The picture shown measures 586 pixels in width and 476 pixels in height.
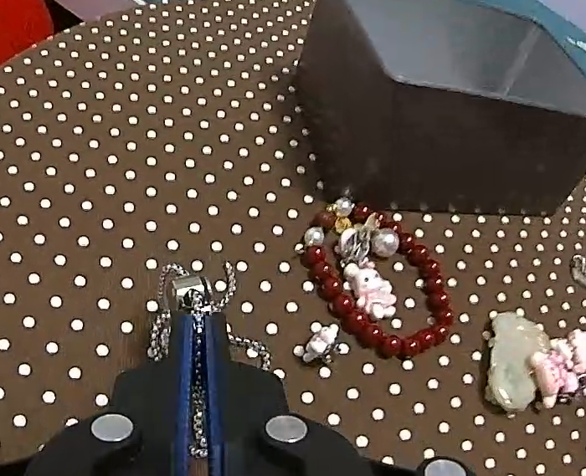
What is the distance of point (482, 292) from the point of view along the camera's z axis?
215 millimetres

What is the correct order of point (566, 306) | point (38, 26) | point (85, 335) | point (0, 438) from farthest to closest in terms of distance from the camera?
point (38, 26), point (566, 306), point (85, 335), point (0, 438)

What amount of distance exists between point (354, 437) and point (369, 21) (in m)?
0.198

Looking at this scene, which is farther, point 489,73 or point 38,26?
point 38,26

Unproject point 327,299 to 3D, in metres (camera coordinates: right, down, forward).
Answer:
(0.013, 0.023, 0.191)

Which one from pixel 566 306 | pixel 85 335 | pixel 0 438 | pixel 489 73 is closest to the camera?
pixel 0 438

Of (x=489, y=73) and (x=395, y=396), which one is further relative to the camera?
(x=489, y=73)

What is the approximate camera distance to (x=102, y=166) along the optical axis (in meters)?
0.200

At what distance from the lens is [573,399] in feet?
0.633

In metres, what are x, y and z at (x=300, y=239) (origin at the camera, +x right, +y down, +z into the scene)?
(0.003, 0.001, 0.205)

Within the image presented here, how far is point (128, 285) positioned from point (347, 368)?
0.269ft

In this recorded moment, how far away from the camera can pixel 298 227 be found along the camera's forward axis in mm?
209

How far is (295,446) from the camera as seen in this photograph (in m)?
0.074

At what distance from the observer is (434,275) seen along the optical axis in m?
0.208

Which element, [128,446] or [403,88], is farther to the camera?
[403,88]

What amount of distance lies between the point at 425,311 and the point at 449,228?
51 millimetres

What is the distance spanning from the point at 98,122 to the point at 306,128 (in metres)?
0.100

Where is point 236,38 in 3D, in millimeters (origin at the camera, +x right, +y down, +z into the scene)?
(-31, -117, 286)

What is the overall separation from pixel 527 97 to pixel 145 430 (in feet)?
0.936

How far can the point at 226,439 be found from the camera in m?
0.077

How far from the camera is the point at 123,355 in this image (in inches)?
6.13

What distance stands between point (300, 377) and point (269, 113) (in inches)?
5.34

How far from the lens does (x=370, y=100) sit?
0.183 m
